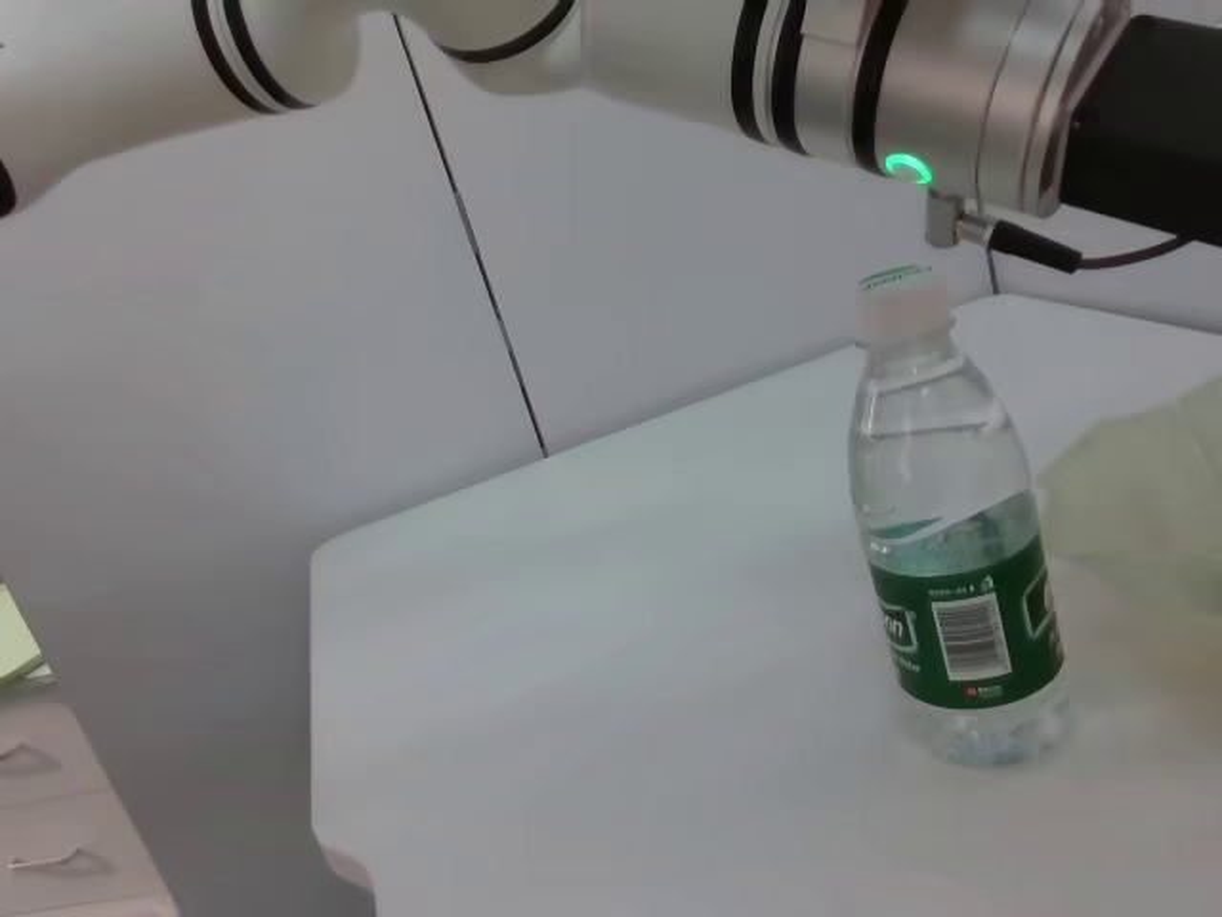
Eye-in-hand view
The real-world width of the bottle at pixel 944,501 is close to 58 mm.
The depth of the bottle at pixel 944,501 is 386 mm.
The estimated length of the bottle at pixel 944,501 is 181 mm.
